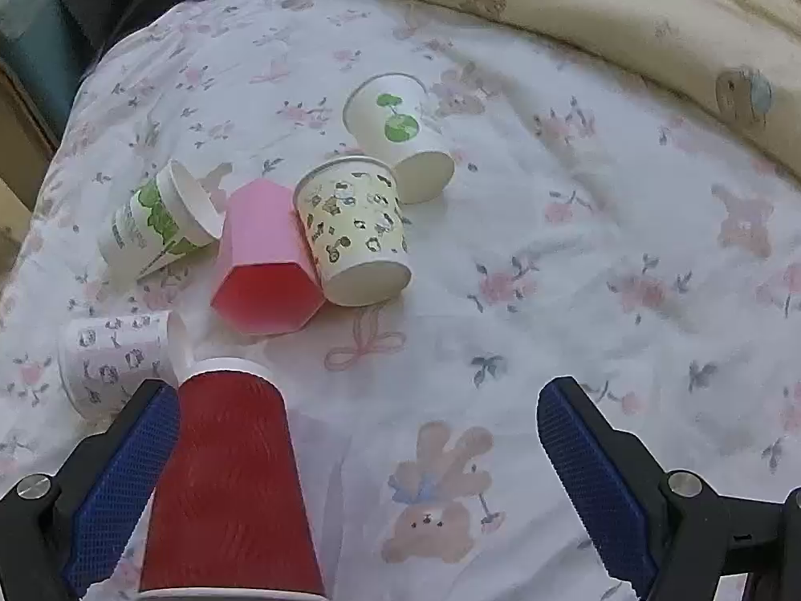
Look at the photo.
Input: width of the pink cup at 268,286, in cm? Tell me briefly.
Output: In reality, the pink cup at 268,286 is 5 cm wide.
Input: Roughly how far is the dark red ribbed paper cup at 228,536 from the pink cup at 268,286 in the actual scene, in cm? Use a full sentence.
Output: The distance separating the dark red ribbed paper cup at 228,536 and the pink cup at 268,286 is roughly 15 cm.
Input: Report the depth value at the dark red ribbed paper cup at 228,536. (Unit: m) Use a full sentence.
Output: In camera coordinates, the dark red ribbed paper cup at 228,536 has a depth of 0.17 m.
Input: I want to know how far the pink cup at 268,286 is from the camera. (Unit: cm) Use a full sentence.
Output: The distance from the camera to the pink cup at 268,286 is 28 cm.
